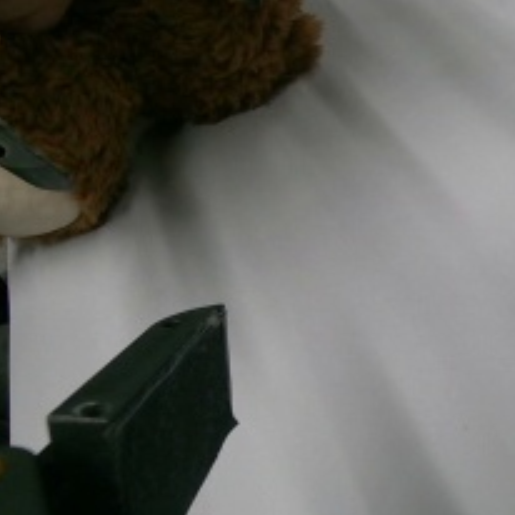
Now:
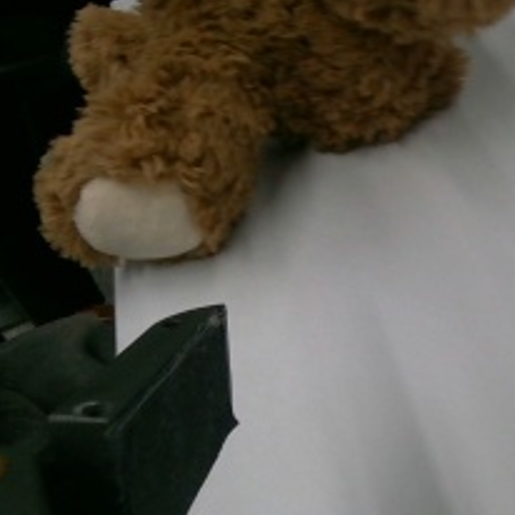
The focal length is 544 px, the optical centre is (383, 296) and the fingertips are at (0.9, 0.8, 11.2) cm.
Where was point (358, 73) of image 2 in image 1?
[210, 40]
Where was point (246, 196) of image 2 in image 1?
[119, 165]
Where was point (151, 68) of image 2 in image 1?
[1, 46]
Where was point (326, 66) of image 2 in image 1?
[177, 36]
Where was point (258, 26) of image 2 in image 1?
[106, 5]
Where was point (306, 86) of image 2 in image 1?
[163, 58]
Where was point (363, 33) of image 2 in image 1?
[206, 2]
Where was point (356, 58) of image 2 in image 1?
[205, 26]
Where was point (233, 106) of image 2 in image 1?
[92, 79]
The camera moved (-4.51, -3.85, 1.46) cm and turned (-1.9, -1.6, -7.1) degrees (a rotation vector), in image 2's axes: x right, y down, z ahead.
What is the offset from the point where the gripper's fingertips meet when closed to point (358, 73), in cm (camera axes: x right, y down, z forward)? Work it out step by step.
Match in image 1: (210, 40)
Lens distortion: small
With the camera's turn undone = (210, 40) rotated by (1.9, 1.6, 7.1) degrees = (258, 1)
Shift in x = 258 − 358 = -100 px
Pixels from centre = 258 − 383 = -125 px
Depth = (focal length × move right − pixels from centre × move ahead) ÷ shift = (544 × (-4.51) − (-125) × 1.46) ÷ (-100) = (-2453.44 − (-182.5)) ÷ (-100) = -2270.94 ÷ (-100) = 22.7 cm
Right of the camera = (x − centre x) × depth ÷ focal length = (358 − 383) × 22.7 ÷ 544 = -1.0 cm
Down from the camera = (y − centre y) × depth ÷ focal length = (73 − 296) × 22.7 ÷ 544 = -9.3 cm
Offset = (right, down, depth) − fingertips = (-1.0, -9.3, 22.7) − (0.9, 0.8, 11.2) = (-1.9, -10.1, 11.5) cm
Between the fingers? no
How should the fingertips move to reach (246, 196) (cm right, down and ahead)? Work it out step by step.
Match in image 1: (119, 165)
Lens distortion: small
With the camera's turn undone = (119, 165) rotated by (1.9, 1.6, 7.1) degrees = (154, 117)
Shift in x = 154 − 246 = -92 px
Pixels from centre = 154 − 383 = -229 px
Depth = (focal length × move right − pixels from centre × move ahead) ÷ shift = (544 × (-4.51) − (-229) × 1.46) ÷ (-92) = (-2453.44 − (-334.34)) ÷ (-92) = -2119.1 ÷ (-92) = 23.0 cm
Right of the camera = (x − centre x) × depth ÷ focal length = (246 − 383) × 23.0 ÷ 544 = -5.8 cm
Down from the camera = (y − centre y) × depth ÷ focal length = (196 − 296) × 23.0 ÷ 544 = -4.2 cm
Offset = (right, down, depth) − fingertips = (-5.8, -4.2, 23.0) − (0.9, 0.8, 11.2) = (-6.7, -5.0, 11.8) cm
Between the fingers? no
